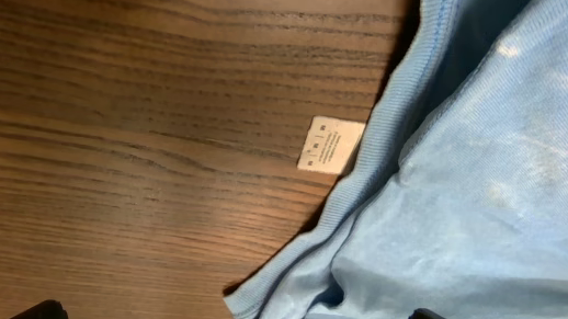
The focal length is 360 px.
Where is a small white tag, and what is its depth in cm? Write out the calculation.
Pixel: (336, 134)
Opposite edges: (322, 171), (339, 120)
Apparent size = sqrt((339 - 322)^2 + (171 - 120)^2) = 54 px
True size ≈ 2.5 cm
Depth = focal length * true size / apparent size = 360 * 2.5 / 54 = 16.7 cm
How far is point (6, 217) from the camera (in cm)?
16.8
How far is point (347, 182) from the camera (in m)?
0.170
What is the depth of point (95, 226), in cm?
17.6
